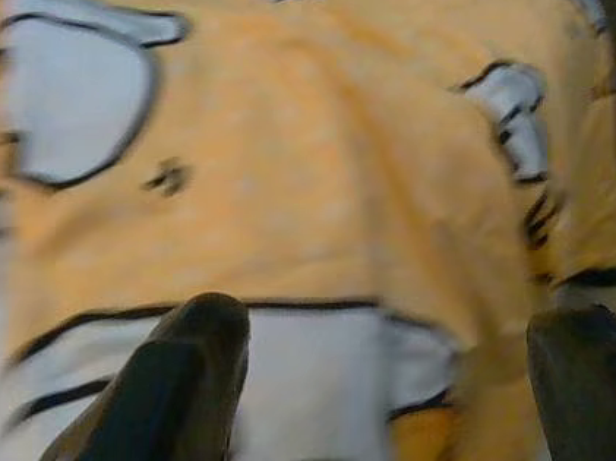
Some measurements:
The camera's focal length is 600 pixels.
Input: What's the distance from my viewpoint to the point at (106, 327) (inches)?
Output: 10.7 inches.
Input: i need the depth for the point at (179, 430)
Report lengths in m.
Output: 0.066 metres.
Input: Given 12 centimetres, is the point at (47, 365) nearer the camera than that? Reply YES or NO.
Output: NO.
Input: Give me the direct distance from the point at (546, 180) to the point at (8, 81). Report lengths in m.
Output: 0.445 metres.
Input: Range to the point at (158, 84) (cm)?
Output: 36.4 centimetres.
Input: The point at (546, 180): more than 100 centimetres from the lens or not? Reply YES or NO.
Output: NO.
